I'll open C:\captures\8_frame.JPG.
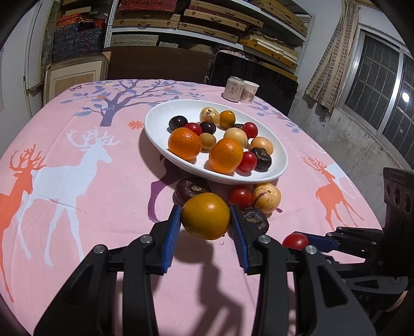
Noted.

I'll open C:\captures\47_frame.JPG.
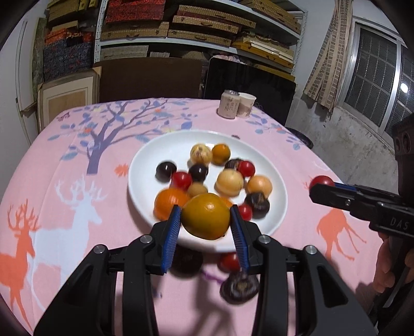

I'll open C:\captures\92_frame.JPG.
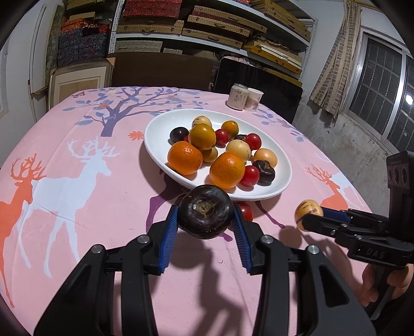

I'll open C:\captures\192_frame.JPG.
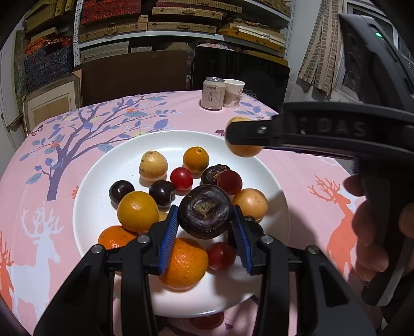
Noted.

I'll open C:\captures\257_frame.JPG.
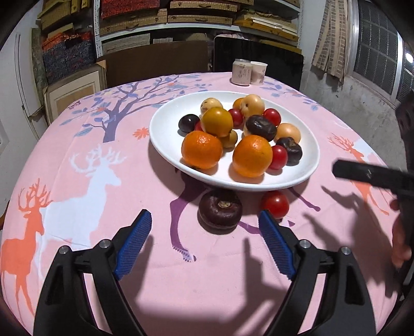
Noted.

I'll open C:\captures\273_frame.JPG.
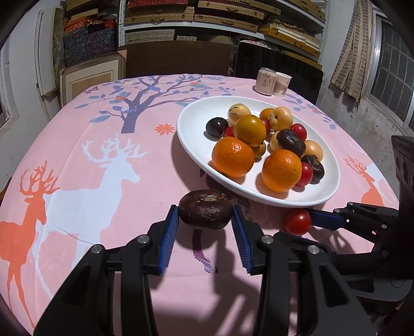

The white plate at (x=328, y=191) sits 0.146 meters from the camera.
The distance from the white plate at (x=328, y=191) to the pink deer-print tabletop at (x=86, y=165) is 0.310 meters.
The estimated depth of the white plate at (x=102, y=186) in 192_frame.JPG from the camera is 0.180 meters.
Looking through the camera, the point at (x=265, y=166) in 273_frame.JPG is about 0.157 meters away.
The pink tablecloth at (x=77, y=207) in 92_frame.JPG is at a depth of 0.139 meters.
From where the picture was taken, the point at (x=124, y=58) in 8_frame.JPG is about 0.905 meters away.
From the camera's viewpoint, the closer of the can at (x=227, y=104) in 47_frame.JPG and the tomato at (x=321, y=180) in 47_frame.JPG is the tomato.
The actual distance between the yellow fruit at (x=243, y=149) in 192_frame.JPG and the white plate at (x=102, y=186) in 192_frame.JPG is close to 0.178 meters.
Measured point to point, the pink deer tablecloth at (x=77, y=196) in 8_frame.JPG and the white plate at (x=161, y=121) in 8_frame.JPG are 0.188 meters apart.
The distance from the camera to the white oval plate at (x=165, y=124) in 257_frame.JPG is 0.233 meters.
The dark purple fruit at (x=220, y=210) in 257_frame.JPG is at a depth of 0.139 meters.
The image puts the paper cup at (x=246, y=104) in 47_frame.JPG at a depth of 0.513 meters.
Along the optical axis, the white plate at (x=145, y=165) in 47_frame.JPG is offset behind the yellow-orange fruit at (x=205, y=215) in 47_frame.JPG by 0.141 meters.
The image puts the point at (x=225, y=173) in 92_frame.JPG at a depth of 0.186 meters.
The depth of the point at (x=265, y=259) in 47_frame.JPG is 0.064 meters.
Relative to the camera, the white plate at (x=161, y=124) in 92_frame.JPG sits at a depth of 0.273 meters.
